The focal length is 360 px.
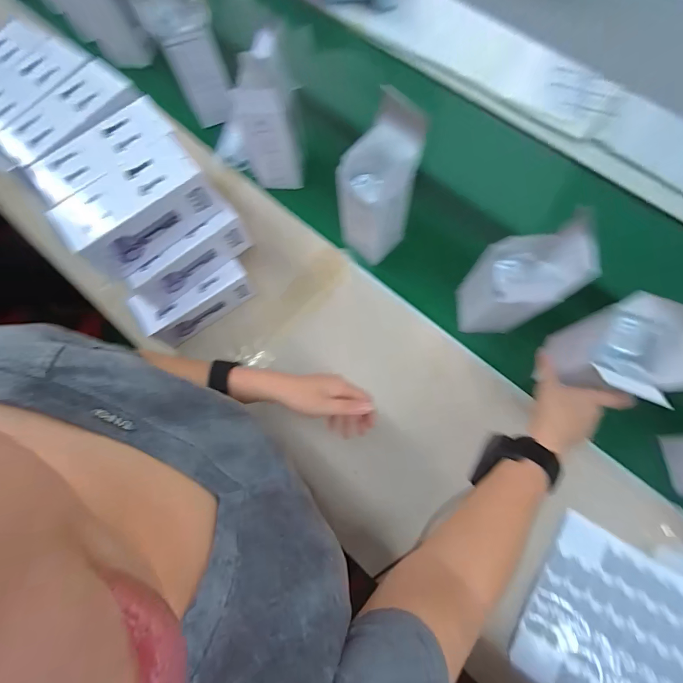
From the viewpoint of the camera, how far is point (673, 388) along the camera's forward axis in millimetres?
357

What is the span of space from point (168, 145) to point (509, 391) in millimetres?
543

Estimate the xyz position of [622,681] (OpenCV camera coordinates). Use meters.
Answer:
(0.326, 0.395, 0.416)

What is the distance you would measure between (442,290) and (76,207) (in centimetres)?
54.0

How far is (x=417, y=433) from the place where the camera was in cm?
52.3

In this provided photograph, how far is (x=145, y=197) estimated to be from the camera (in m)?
0.401

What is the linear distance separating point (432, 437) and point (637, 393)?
0.245m

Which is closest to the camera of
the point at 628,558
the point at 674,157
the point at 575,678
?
the point at 575,678

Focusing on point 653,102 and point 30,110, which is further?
point 653,102

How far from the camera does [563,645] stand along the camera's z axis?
17.27 inches

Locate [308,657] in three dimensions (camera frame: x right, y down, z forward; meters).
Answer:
(-0.017, 0.160, 0.182)

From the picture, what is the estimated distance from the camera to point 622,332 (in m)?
0.392

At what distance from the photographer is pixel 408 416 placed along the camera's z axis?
1.747 feet

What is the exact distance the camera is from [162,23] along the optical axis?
55.3 centimetres

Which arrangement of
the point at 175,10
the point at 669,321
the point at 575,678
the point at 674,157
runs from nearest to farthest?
the point at 669,321 → the point at 575,678 → the point at 175,10 → the point at 674,157

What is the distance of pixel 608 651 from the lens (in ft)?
1.409

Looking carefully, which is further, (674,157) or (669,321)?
(674,157)

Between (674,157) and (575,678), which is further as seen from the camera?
(674,157)

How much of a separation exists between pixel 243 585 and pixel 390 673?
9.3cm

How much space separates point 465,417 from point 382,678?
0.362m

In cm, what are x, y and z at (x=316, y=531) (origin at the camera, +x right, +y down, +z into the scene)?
(-1.9, 14.1, 26.6)

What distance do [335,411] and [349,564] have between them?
9.64 inches

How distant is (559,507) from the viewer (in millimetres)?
493
